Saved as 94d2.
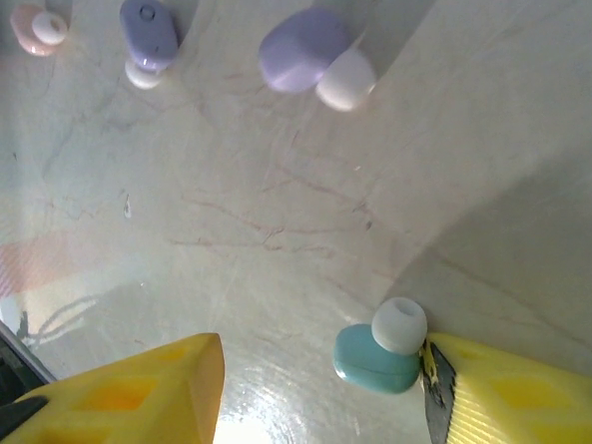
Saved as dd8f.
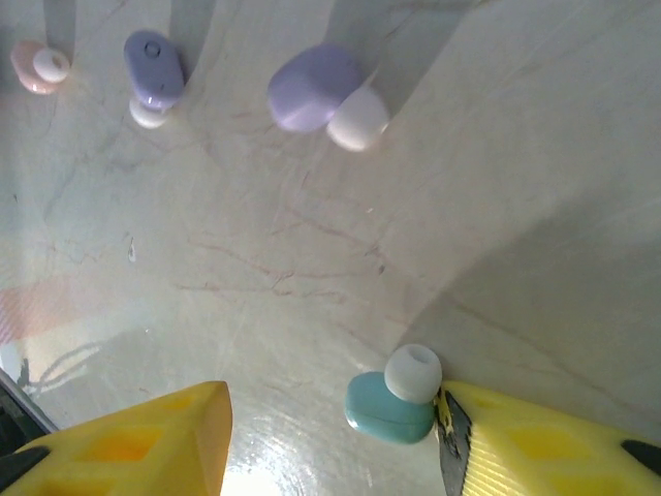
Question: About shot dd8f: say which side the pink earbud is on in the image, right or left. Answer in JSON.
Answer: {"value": "left"}

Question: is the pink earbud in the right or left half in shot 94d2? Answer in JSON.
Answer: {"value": "left"}

